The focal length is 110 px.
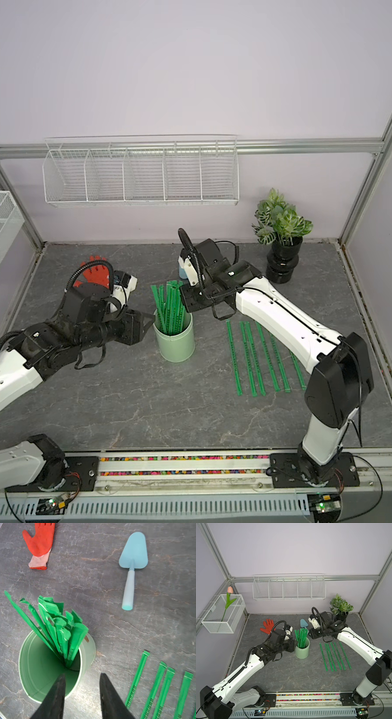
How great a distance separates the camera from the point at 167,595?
12.11 inches

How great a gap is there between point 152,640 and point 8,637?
0.431 m

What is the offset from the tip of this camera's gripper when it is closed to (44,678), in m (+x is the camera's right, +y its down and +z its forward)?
(-0.083, 0.049, 0.094)

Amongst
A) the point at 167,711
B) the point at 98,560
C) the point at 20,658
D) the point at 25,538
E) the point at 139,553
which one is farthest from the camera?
the point at 25,538

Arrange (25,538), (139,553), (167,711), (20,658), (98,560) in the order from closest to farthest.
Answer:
1. (20,658)
2. (167,711)
3. (139,553)
4. (98,560)
5. (25,538)

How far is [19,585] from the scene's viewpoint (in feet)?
1.143

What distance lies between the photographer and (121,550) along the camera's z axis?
13.14 inches

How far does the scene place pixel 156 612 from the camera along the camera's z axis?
0.304 metres

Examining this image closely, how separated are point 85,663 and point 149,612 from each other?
21.6cm

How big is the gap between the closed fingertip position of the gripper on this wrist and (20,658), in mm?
119

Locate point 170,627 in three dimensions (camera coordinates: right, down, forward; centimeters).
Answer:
(17.2, 1.3, 29.7)

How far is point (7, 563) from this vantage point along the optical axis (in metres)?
0.366

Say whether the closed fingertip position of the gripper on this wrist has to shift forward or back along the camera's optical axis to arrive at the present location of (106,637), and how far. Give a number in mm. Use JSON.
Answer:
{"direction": "forward", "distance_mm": 209}

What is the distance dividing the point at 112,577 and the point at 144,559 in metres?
0.090

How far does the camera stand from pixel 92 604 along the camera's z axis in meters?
0.320

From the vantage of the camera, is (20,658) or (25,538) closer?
(20,658)

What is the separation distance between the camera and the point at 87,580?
33.0 cm

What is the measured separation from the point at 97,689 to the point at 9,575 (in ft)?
1.507

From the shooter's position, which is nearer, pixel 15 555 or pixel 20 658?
pixel 20 658

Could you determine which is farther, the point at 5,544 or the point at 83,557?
the point at 5,544

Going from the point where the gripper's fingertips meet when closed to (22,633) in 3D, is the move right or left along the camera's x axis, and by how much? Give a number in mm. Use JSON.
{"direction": "left", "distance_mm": 233}

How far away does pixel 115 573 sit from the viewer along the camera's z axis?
32.6cm

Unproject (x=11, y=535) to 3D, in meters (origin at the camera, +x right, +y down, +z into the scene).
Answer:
(-0.344, -0.318, 0.383)

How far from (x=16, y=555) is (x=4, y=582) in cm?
10.5

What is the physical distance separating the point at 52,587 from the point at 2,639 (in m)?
0.236

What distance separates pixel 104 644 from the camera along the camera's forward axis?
0.303 meters

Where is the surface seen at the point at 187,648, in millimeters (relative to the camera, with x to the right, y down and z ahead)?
(201, 60, 289)
